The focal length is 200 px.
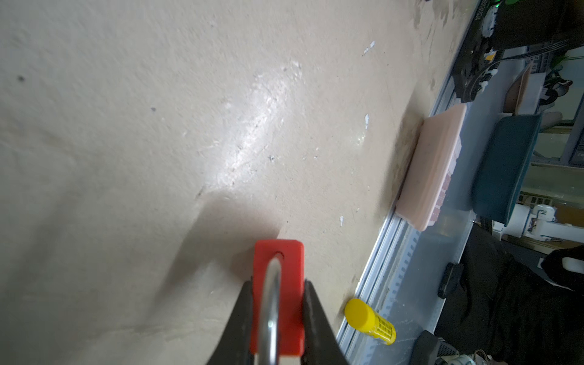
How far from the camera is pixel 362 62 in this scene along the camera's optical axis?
0.148 meters

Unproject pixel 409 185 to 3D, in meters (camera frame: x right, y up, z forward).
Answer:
(0.145, -0.009, 0.229)

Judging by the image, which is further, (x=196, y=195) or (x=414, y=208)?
(x=414, y=208)

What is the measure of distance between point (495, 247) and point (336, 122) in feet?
3.110

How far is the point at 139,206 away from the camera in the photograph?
0.270 ft

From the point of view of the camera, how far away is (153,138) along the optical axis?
8.0 centimetres

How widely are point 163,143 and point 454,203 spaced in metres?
0.525

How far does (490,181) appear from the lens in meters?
0.456

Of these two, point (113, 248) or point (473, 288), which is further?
point (473, 288)

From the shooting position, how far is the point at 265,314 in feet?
0.228

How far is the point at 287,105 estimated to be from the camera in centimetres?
11.6

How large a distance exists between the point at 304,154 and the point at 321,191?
3.3 centimetres

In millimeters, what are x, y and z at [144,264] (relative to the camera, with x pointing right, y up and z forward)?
(-58, -35, 88)

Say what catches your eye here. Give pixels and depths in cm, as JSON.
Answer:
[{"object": "red padlock", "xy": [292, 284], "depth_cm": 8.1}]

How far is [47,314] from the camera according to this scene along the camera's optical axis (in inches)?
2.83

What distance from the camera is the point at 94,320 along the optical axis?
8.1cm

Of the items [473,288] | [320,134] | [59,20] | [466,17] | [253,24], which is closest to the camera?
[59,20]

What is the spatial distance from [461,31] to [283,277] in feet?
1.148
